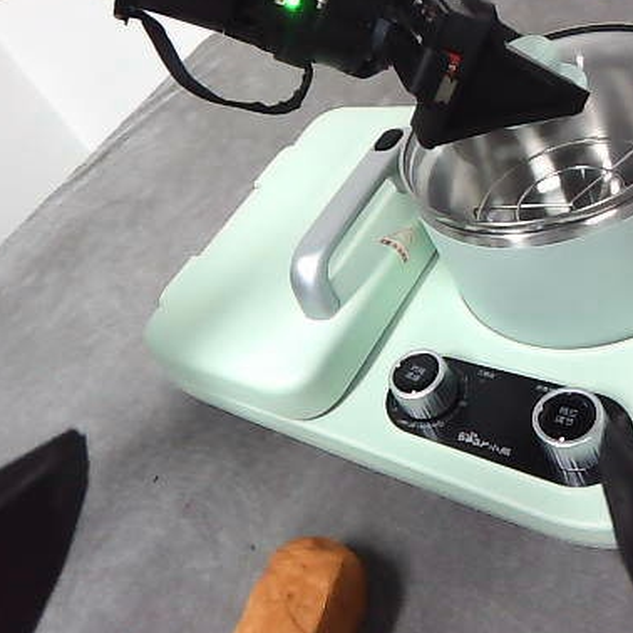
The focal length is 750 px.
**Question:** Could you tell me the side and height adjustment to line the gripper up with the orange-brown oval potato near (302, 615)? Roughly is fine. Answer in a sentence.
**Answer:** In the wrist camera view, aligning the jaws with the orange-brown oval potato near (302, 615) takes a move of 21 mm to the left and 220 mm down.

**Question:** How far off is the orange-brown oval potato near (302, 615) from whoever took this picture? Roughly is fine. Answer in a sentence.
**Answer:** The distance between the lens and the orange-brown oval potato near (302, 615) is 371 mm.

